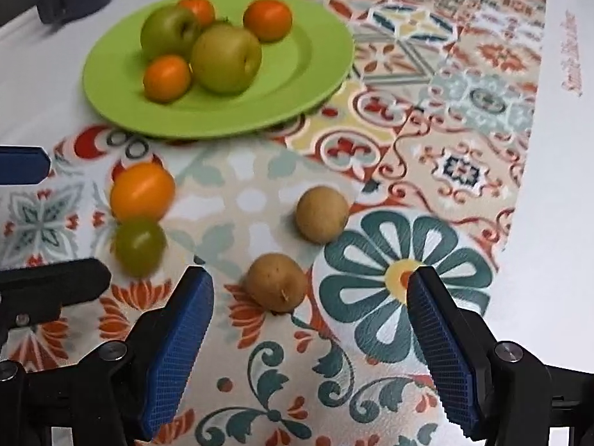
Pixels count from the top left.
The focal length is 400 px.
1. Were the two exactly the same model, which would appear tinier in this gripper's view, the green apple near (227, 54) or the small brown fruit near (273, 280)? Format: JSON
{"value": "the green apple"}
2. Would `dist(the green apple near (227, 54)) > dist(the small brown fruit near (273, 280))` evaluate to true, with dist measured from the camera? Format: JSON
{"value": "yes"}
